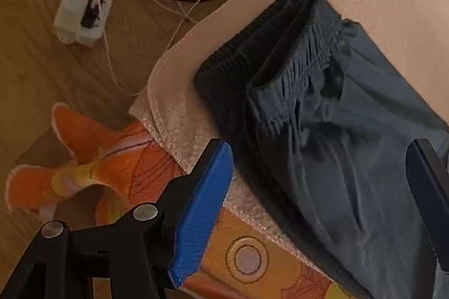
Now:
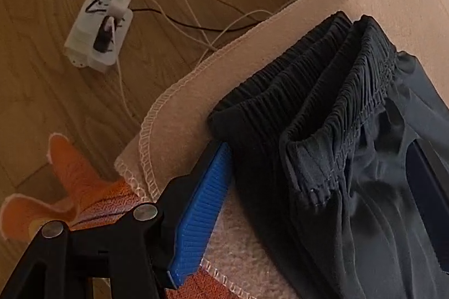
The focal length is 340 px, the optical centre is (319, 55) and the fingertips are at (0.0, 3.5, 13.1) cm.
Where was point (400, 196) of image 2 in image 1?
[347, 135]
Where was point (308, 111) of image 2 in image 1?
[266, 66]
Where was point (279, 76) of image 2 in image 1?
[244, 43]
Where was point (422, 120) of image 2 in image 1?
[364, 74]
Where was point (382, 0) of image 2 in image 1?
out of view
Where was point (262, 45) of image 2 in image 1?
[232, 17]
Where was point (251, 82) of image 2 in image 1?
[223, 49]
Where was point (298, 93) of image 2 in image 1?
[259, 54]
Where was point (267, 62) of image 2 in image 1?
[236, 32]
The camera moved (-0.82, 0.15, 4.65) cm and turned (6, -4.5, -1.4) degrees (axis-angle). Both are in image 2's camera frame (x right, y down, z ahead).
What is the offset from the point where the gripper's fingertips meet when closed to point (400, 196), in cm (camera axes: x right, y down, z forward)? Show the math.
Same point in image 1: (347, 135)
Lens distortion: too large to triangulate
Depth ≈ 15.1 cm
Right of the camera ≈ 3.9 cm
Down from the camera ≈ 6.9 cm
From the fingertips = (right, down, depth) - fingertips = (3.9, 6.9, 15.1) - (0.0, 3.5, 13.1) = (3.9, 3.4, 2.0) cm
Would the fingertips close on that exact spot? no
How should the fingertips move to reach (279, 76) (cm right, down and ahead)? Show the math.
Same point in image 1: (244, 43)
Lens distortion: small
Without the rotation = (244, 43) rotated by (-6, 4.5, 1.4) degrees = (271, 77)
Parallax in x = 271 - 279 = -8 px, too small to triangulate
Depth ≈ 13.8 cm
Right of the camera = (x - centre x) · depth / focal length = (279 - 319) · 13.8 / 340 = -1.6 cm
Down from the camera = (y - centre y) · depth / focal length = (76 - 55) · 13.8 / 340 = 0.9 cm
From the fingertips = (right, down, depth) - fingertips = (-1.6, 0.9, 13.8) - (0.0, 3.5, 13.1) = (-1.6, -2.6, 0.7) cm
Would the fingertips close on that exact spot? no
